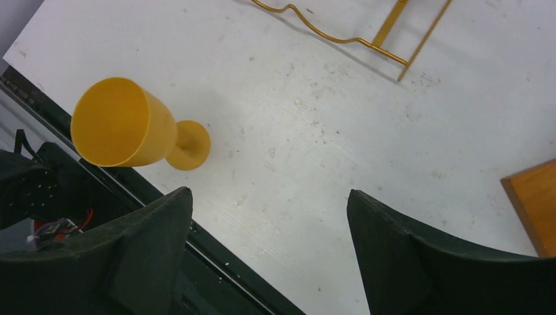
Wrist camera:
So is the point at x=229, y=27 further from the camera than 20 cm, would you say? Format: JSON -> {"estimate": true}
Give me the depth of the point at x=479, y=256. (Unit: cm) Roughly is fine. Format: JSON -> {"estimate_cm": 6}
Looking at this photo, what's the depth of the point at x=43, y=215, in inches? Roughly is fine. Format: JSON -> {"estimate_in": 14}
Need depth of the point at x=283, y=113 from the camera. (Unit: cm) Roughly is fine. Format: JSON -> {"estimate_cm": 42}
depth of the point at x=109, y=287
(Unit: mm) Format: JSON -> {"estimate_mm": 73}
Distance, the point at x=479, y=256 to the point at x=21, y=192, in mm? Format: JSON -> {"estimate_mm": 414}
